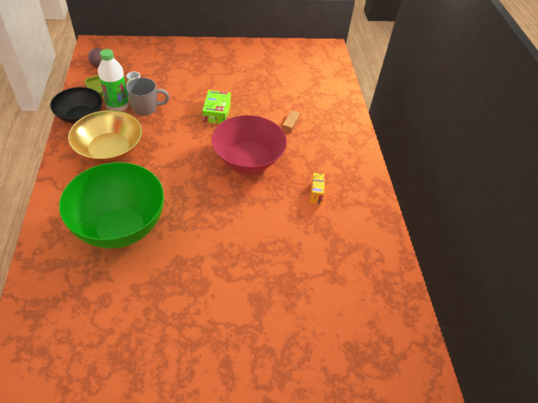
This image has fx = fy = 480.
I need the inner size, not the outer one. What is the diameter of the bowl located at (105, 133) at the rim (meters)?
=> 0.164 meters
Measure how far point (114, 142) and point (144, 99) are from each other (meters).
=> 0.133 meters
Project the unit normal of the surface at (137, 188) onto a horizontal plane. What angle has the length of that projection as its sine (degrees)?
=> 57 degrees
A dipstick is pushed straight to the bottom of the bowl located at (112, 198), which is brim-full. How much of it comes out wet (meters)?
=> 0.093 meters
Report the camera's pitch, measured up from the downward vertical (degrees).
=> 40 degrees
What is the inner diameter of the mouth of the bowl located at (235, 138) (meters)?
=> 0.177 meters
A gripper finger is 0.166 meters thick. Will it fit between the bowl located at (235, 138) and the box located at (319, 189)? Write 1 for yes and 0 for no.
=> 0
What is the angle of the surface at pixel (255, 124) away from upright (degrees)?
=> 28 degrees
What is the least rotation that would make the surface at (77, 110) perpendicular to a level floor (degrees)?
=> 89 degrees
